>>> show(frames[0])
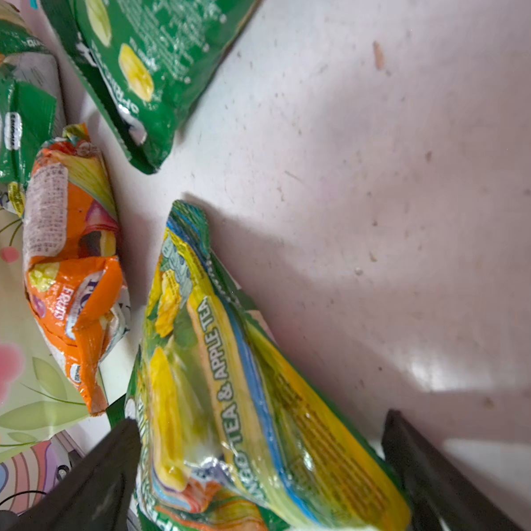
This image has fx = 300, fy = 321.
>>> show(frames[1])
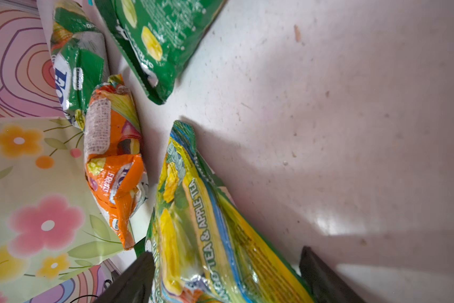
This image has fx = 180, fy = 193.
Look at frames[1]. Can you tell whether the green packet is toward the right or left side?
Left.

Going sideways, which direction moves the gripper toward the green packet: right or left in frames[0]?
Left.

